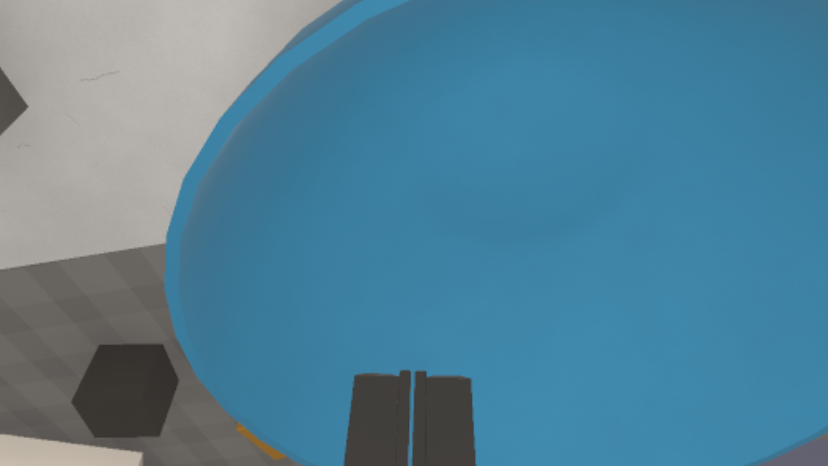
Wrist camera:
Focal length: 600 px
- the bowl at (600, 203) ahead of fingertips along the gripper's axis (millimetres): 103
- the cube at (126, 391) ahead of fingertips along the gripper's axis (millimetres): 79
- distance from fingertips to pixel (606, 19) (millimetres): 116
